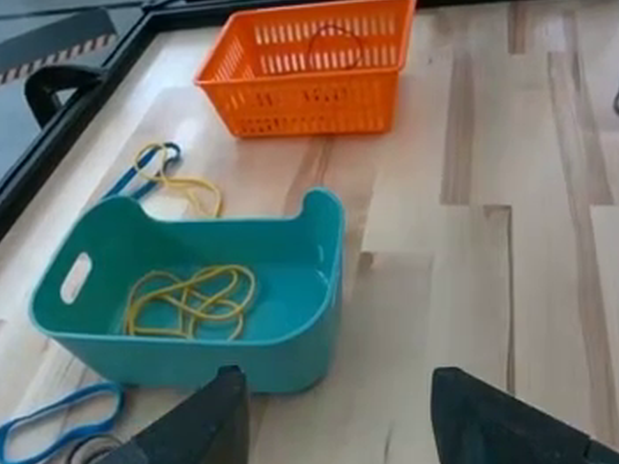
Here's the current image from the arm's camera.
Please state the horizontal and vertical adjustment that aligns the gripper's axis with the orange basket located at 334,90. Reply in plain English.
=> Aligning the claw with the orange basket located at 334,90 in gripper coordinates takes 1.9 cm to the right and 5.1 cm up.
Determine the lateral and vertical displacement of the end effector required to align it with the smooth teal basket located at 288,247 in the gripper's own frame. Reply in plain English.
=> Go 1.2 cm to the left and 3.4 cm down.
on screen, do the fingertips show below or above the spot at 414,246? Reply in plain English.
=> The fingertips appear below the spot at 414,246 in the image.
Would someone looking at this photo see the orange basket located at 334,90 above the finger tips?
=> Yep.
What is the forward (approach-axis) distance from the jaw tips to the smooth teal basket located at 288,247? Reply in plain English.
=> About 22.3 cm along the axis.
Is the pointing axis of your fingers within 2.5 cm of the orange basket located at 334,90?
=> nope
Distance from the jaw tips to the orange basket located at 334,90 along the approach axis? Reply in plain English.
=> Roughly 32.6 cm ahead of the tips.
